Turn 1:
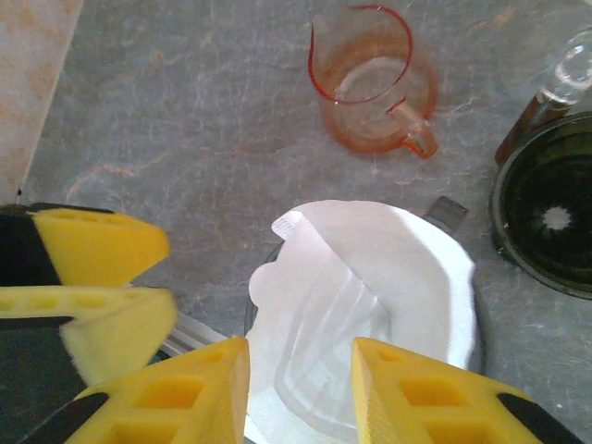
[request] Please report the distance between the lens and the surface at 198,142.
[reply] 40.8 cm
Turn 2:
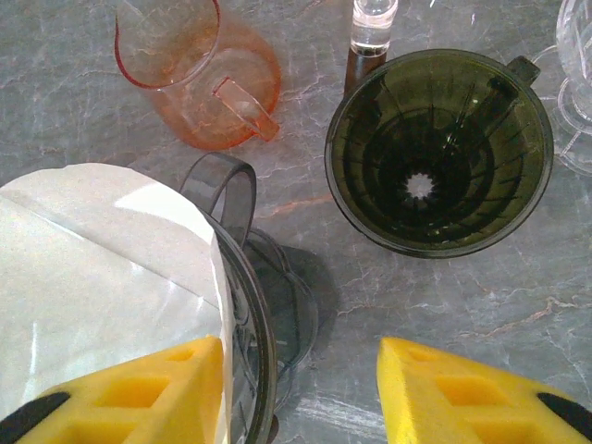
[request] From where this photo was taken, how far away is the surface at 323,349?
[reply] 25.8 cm
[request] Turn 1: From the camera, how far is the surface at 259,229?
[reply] 36.7 cm
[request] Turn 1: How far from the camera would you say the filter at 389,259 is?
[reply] 16.2 cm
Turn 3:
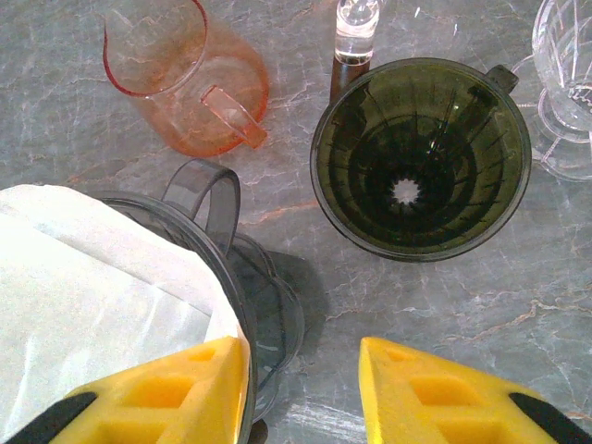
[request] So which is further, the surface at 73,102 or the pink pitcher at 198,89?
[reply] the surface at 73,102
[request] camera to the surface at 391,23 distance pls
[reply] 28.1 cm
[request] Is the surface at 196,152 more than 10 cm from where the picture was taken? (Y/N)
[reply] Y
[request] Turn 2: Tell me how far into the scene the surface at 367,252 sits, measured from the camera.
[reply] 25.9 cm
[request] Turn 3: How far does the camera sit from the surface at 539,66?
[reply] 17.4 cm
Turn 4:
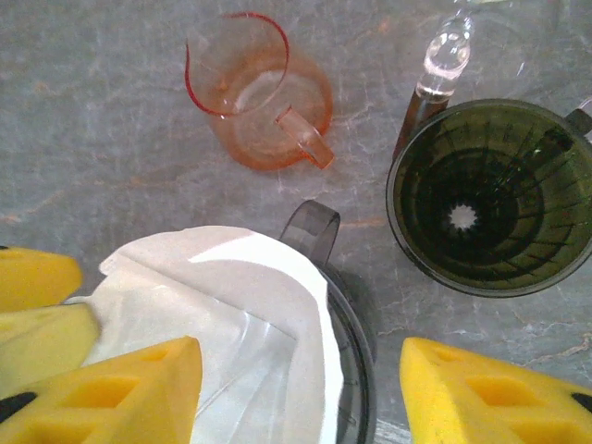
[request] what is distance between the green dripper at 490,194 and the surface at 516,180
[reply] 2.5 cm
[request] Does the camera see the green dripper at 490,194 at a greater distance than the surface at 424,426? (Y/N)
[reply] Y
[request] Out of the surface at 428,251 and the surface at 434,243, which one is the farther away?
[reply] the surface at 434,243
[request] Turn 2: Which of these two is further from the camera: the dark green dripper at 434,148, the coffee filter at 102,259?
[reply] the dark green dripper
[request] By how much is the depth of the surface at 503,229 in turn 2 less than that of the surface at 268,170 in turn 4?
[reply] 15.0 cm
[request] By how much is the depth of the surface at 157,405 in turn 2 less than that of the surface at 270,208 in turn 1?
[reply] 30.4 cm
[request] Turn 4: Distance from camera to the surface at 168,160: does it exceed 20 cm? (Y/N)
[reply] Y
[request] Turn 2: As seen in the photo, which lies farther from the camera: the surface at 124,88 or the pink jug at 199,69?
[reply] the surface at 124,88
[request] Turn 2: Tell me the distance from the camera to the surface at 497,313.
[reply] 23.3 cm
